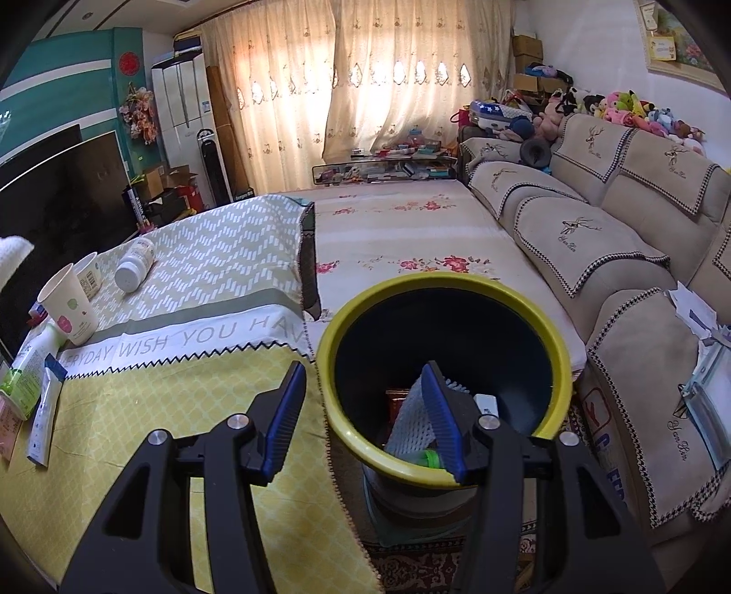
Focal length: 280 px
(1) Let me know the depth of the point at (366, 249).
(A) 1.37 m (B) 2.54 m
Solution: A
(2) Compute the depth of the point at (362, 165) in camera coordinates.
(A) 1.19 m (B) 2.35 m (C) 0.60 m (D) 4.64 m
Solution: B
(3) Need the closer of the point at (289, 264) and the point at (415, 346) to the camera.
(A) the point at (415, 346) (B) the point at (289, 264)
Solution: B
(4) Depth estimate for the point at (275, 256), please.
(A) 0.30 m (B) 0.63 m (C) 0.14 m
Solution: A
(5) What's the range from the camera to the point at (412, 246)?
(A) 2.62 m (B) 1.35 m (C) 0.69 m (D) 0.36 m
Solution: B
(6) Find the depth of the point at (380, 145).
(A) 2.43 m (B) 0.66 m (C) 1.27 m (D) 0.35 m
Solution: A
